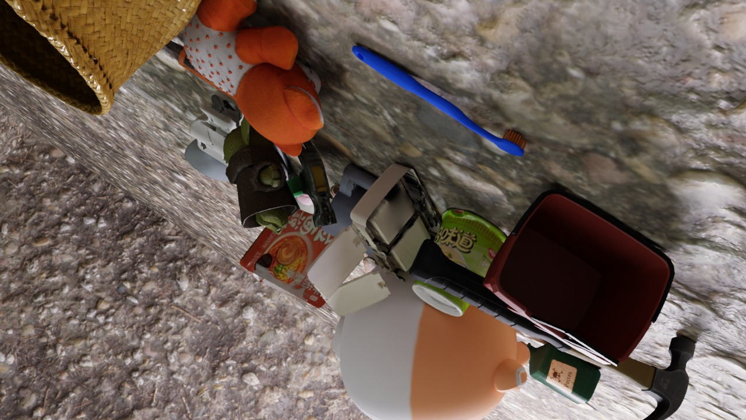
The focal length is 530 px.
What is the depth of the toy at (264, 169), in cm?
72.9
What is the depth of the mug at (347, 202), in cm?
76.1
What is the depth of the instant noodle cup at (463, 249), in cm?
67.4
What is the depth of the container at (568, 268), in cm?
49.0
